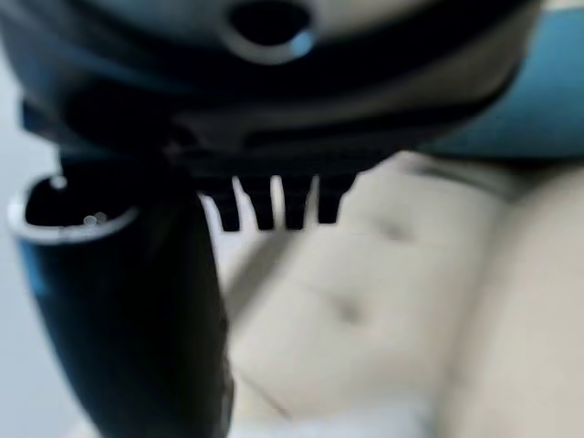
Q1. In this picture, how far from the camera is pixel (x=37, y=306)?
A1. It's 6.5 cm away.

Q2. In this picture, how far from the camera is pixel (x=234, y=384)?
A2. It's 11.8 cm away.

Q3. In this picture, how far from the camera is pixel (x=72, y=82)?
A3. It's 4.8 cm away.

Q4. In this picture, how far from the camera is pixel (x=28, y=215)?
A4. It's 7.3 cm away.

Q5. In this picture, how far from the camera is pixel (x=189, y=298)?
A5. It's 7.5 cm away.

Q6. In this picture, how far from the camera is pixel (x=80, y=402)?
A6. It's 8.0 cm away.

